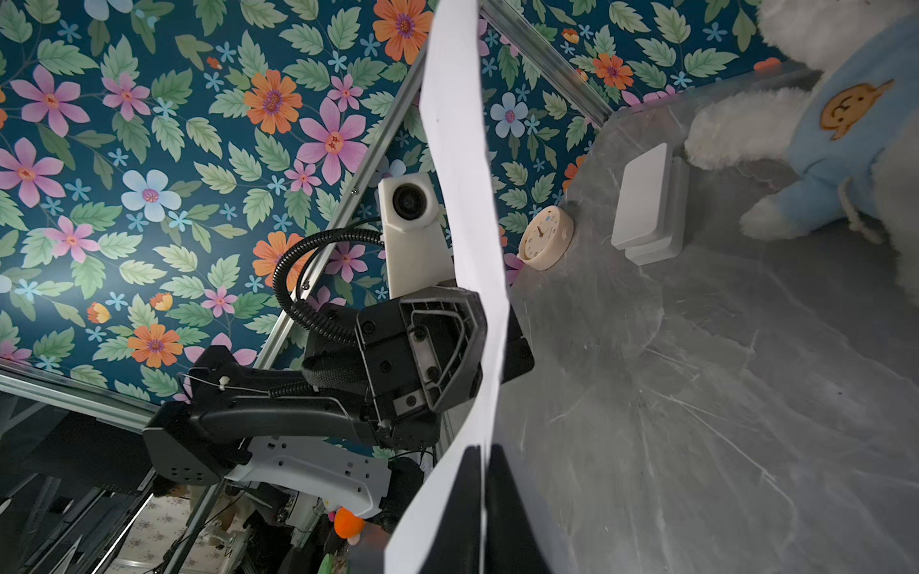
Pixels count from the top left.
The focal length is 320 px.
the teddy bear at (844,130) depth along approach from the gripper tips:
197 millimeters.
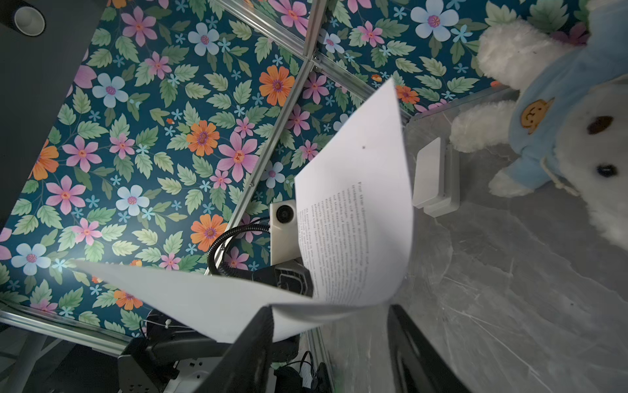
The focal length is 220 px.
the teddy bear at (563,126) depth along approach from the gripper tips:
152 millimeters.
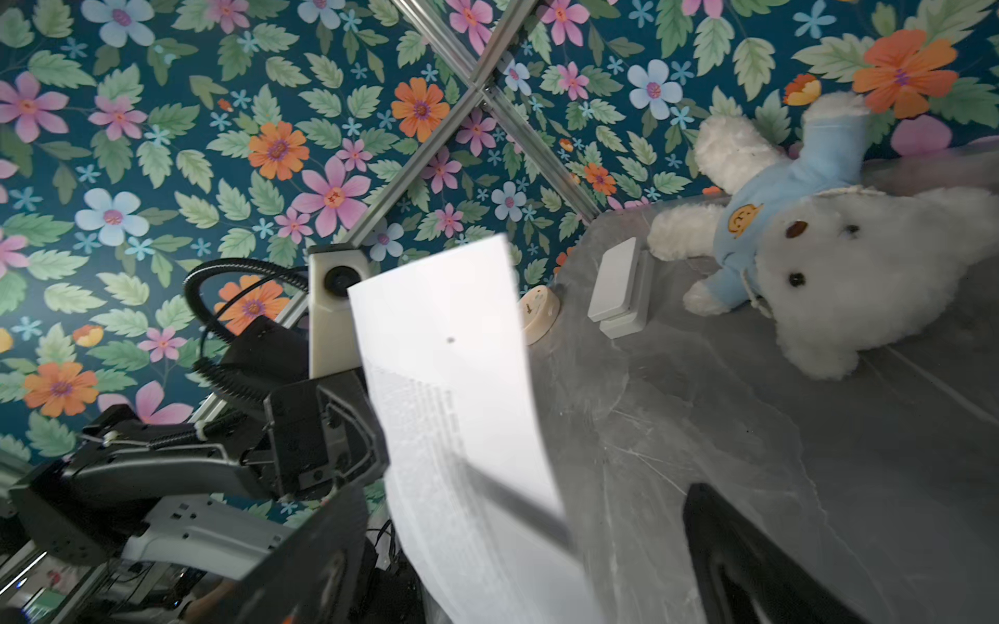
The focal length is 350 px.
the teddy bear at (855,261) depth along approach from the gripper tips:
175 millimeters.
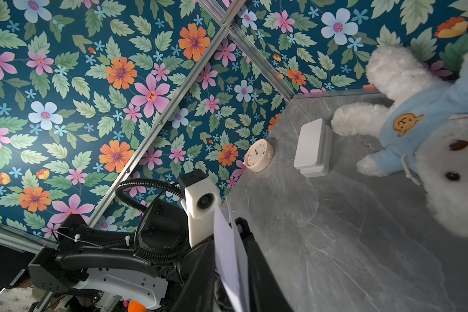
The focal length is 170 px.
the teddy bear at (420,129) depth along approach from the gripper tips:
186 millimeters.
